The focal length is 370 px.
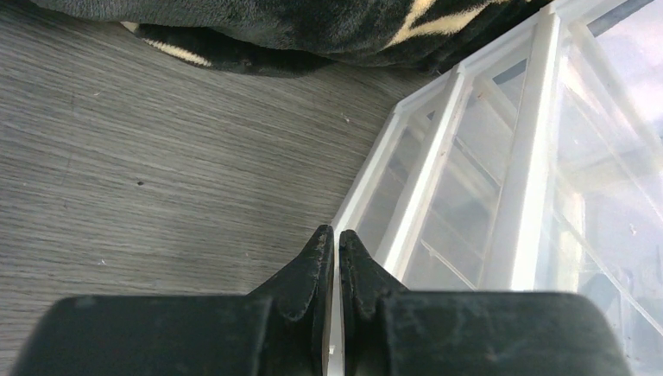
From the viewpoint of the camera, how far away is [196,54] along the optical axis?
0.220 meters

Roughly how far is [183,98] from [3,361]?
145mm

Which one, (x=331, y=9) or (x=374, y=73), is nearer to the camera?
(x=331, y=9)

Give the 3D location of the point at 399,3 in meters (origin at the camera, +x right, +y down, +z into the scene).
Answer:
(0.034, -0.094, 0.188)

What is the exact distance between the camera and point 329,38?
20.3 centimetres

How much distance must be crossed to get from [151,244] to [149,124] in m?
0.065

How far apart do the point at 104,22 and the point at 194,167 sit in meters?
0.091

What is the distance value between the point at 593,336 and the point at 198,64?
0.776 feet

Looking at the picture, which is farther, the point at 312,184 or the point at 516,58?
the point at 312,184

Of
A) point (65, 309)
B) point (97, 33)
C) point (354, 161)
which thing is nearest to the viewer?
point (65, 309)

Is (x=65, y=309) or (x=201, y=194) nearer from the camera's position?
(x=65, y=309)

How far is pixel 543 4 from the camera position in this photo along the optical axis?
0.220m

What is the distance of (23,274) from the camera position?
15.5 centimetres

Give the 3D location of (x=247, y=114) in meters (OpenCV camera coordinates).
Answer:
(-0.053, -0.047, 0.239)

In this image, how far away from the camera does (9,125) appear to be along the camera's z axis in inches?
6.59

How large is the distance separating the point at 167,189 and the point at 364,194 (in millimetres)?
121

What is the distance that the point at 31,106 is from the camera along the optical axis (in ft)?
0.571

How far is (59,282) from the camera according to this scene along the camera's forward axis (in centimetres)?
16.1

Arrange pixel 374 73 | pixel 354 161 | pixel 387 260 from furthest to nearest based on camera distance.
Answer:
pixel 374 73 → pixel 354 161 → pixel 387 260

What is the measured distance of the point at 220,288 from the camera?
7.81 inches

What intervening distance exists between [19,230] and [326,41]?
169 mm

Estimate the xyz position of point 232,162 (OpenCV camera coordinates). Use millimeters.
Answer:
(-58, -15, 223)

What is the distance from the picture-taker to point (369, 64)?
26.2 centimetres
